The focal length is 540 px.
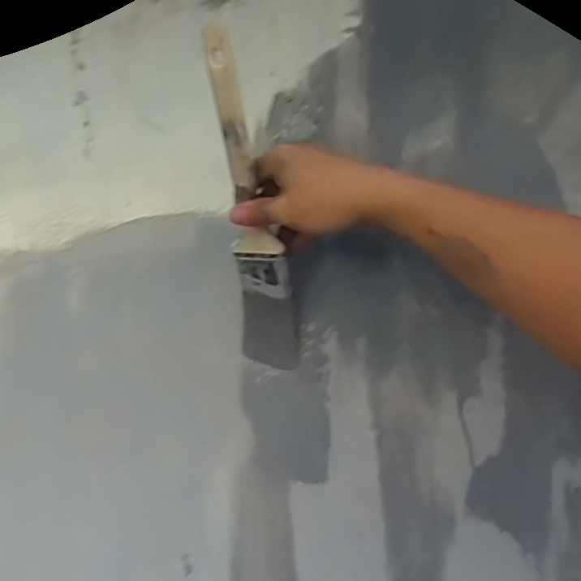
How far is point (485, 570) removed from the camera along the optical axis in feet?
1.384

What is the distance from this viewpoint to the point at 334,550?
18.39 inches

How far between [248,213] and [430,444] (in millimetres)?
238

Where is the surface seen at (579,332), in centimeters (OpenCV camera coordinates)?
(17.3, 2.5, 32.5)

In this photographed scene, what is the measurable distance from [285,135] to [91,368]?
0.320 meters

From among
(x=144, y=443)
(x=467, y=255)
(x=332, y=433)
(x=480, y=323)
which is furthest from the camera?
(x=144, y=443)

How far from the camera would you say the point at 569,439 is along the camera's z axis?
399 millimetres

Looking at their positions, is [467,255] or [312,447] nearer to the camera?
[467,255]

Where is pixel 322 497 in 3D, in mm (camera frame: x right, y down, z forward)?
(28, 181, 475)

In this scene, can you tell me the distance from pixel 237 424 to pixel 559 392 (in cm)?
28.0

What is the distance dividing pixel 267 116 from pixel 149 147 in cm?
14.8

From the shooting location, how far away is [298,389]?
0.496 metres

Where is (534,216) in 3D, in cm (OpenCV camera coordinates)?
(14.8, -4.5, 33.0)

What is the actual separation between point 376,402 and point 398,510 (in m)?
0.089

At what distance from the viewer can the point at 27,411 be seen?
60.8cm

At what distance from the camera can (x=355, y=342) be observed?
47.8 cm

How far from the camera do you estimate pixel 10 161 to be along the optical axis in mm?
677

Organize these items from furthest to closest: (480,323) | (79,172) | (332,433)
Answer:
1. (79,172)
2. (332,433)
3. (480,323)

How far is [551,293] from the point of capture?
0.337m

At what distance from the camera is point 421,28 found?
48.3cm

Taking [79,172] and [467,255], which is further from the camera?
[79,172]

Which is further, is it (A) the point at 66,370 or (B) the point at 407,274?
(A) the point at 66,370

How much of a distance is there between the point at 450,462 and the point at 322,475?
111 mm
